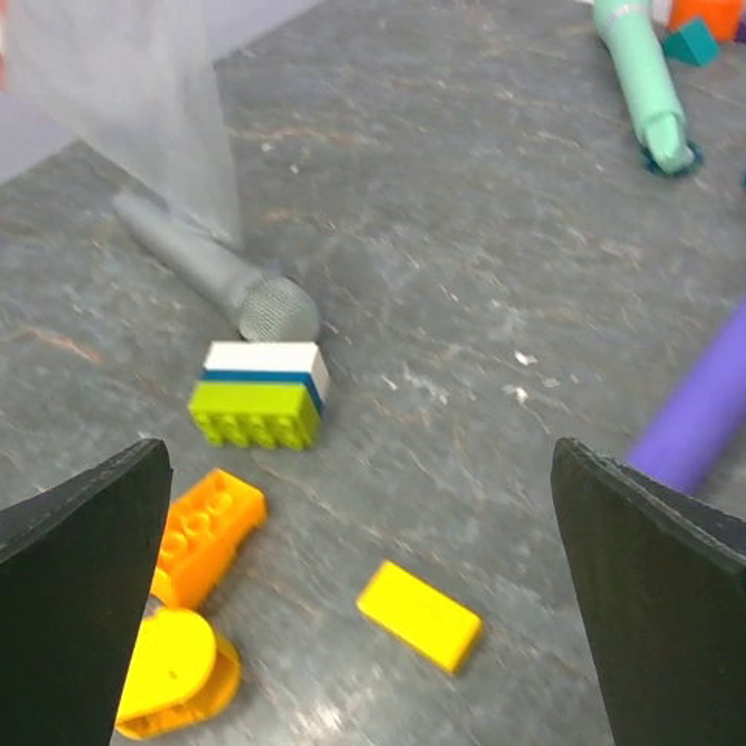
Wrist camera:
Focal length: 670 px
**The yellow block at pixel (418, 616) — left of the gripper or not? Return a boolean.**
false

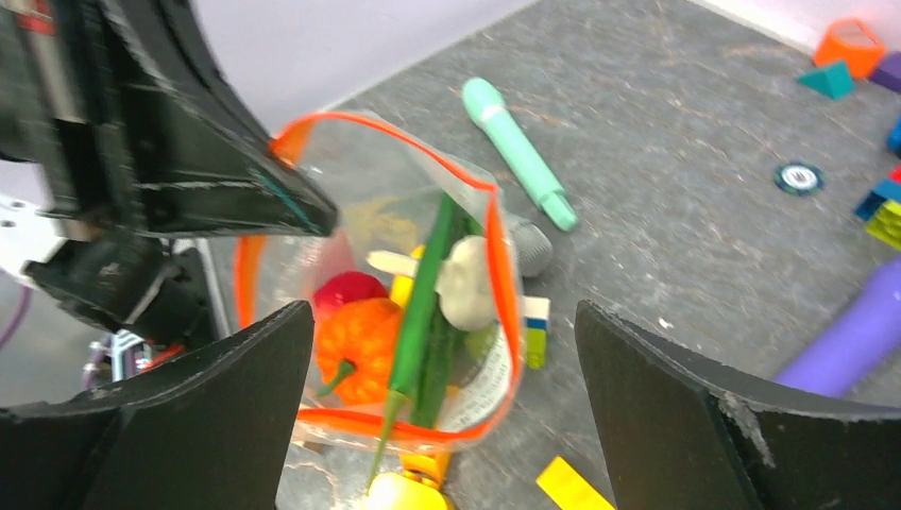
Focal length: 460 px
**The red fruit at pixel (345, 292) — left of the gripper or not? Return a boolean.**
true

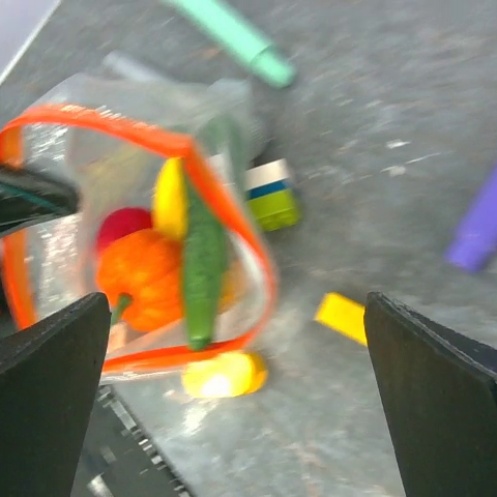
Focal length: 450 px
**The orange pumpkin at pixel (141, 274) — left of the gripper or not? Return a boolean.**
true

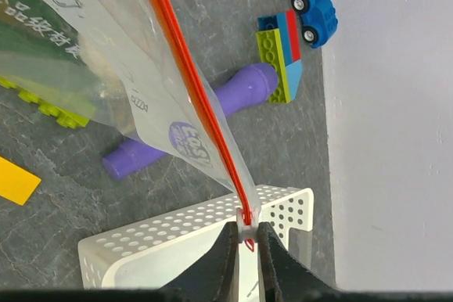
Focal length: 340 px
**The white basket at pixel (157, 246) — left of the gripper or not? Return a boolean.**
true

